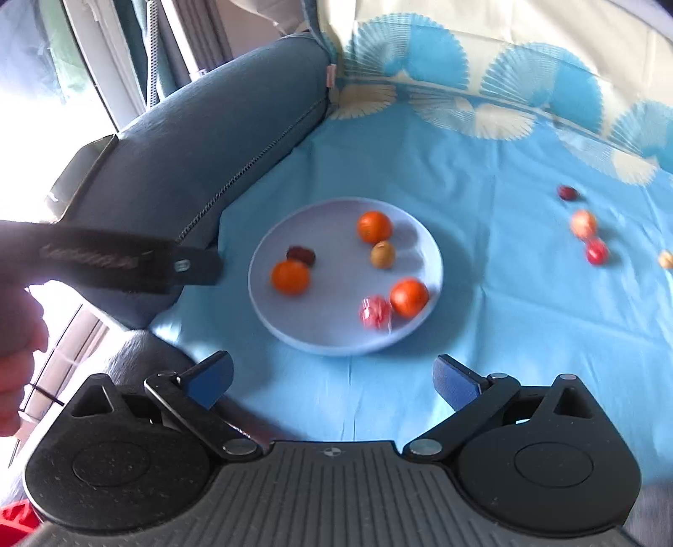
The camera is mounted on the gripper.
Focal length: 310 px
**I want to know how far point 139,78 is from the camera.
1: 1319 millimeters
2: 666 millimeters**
2

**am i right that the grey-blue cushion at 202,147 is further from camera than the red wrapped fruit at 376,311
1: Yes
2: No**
1

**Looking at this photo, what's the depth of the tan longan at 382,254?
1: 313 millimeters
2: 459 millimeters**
1

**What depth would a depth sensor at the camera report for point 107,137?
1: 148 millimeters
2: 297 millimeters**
2

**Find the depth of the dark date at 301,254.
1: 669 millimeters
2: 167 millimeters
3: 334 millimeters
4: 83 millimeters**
3

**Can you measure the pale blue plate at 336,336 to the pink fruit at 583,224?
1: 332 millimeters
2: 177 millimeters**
1

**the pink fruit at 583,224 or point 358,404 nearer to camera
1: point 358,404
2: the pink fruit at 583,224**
1

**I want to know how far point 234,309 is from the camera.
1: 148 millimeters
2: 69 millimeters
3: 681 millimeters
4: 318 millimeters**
4

